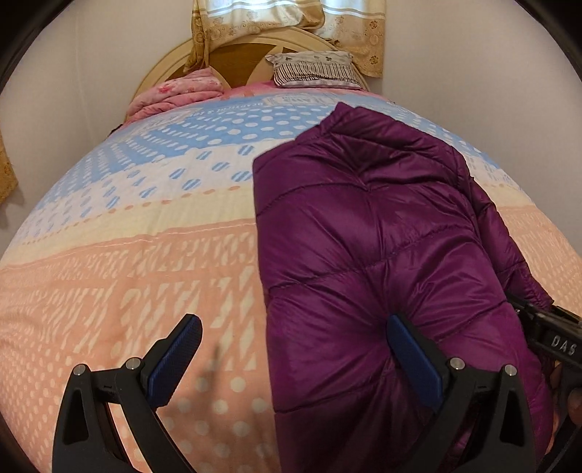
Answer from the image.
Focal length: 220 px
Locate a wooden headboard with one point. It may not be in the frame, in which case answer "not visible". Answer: (232, 60)
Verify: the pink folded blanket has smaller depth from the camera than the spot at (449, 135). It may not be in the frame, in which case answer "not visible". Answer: No.
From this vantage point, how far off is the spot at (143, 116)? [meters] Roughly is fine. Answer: 0.76 m.
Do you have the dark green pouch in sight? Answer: No.
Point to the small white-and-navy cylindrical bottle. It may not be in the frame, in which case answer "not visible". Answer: not visible
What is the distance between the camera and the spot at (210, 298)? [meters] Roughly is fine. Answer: Approximately 0.15 m.
